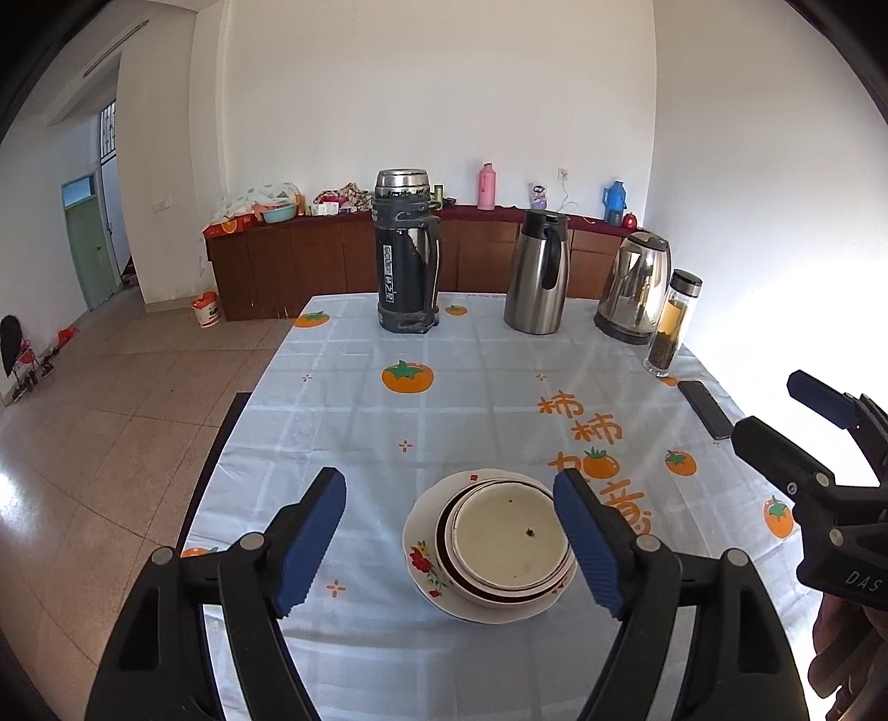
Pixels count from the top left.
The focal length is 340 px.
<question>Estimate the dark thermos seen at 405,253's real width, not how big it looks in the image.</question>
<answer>The estimated width of the dark thermos seen at 405,253 is 12.3 cm.</answer>
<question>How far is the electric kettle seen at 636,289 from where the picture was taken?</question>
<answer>The camera's distance to the electric kettle seen at 636,289 comes out to 66.7 cm.</answer>
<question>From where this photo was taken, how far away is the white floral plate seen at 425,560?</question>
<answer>The distance between the lens and the white floral plate seen at 425,560 is 29.9 cm.</answer>
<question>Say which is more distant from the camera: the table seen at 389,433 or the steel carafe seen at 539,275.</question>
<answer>Measured from the camera, the farther of the table seen at 389,433 and the steel carafe seen at 539,275 is the steel carafe.</answer>
